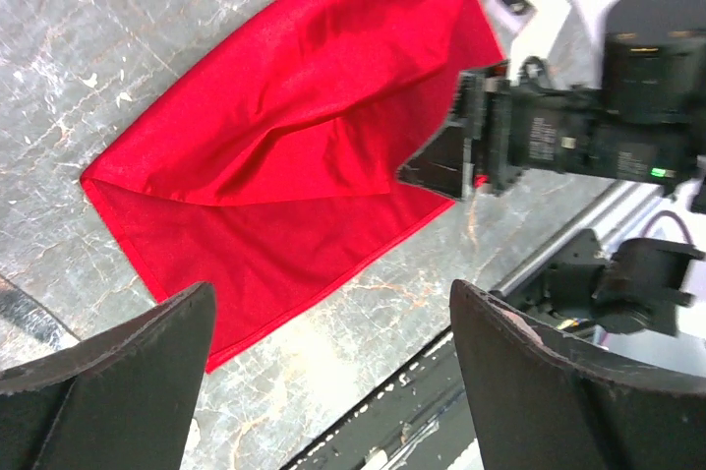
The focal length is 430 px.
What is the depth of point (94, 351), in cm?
8.7
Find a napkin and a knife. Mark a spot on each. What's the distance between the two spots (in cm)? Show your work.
Napkin: pixel (305, 166), depth ≈ 39.1 cm
Knife: pixel (1, 294), depth ≈ 29.1 cm
Difference in the image plane ≈ 22.9 cm
Depth difference = 39.1 - 29.1 = 10.0 cm
Total distance = √(difference in the image plane² + depth difference²) = √(22.9² + 10.0²) = 25.0 cm
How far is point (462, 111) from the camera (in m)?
0.32
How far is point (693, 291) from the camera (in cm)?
36.2
